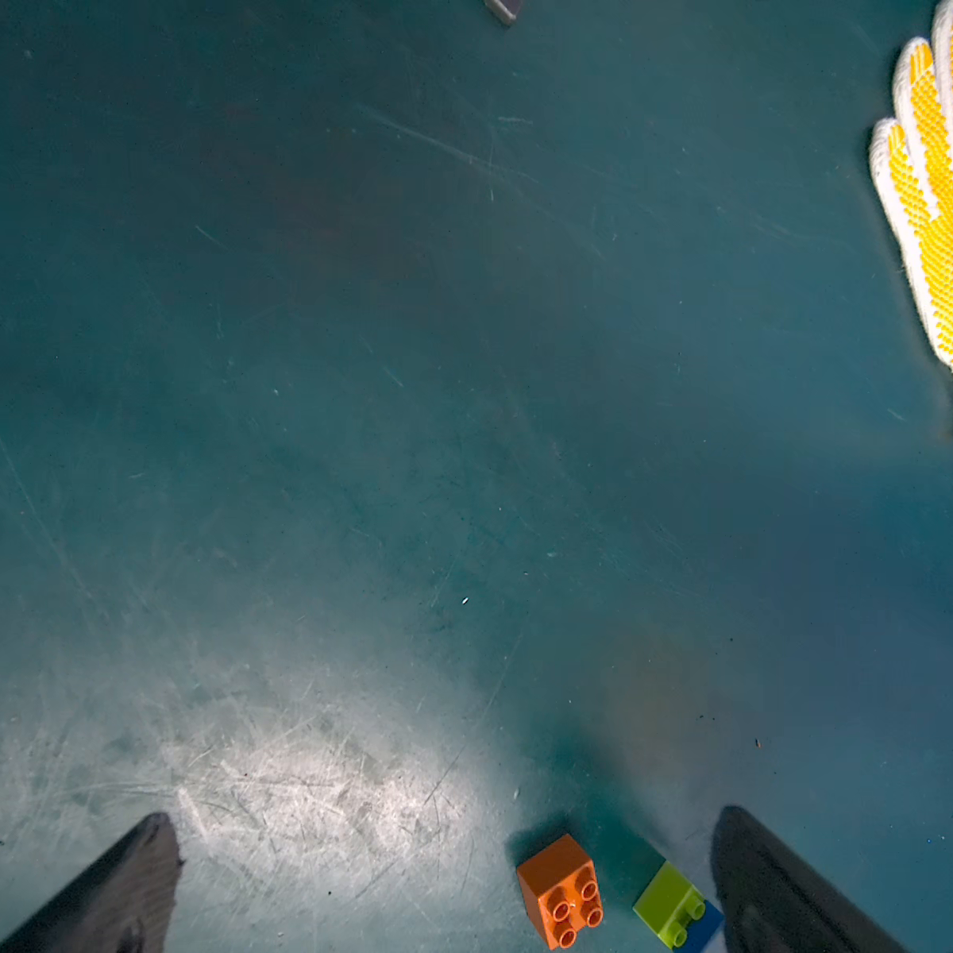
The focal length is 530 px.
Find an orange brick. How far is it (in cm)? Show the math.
Pixel: (561, 898)
Edge pixels: (529, 915), (595, 873)
Size in the image = sqrt((595 - 529)**2 + (915 - 873)**2) = 78 px
Actual size ~ 3.6 cm
Distance from the camera = focal length * actual size / size in the image = 530 * 3.6 / 78 = 24.5 cm
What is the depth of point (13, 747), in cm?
16.7
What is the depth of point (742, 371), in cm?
26.7
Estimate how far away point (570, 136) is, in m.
0.21
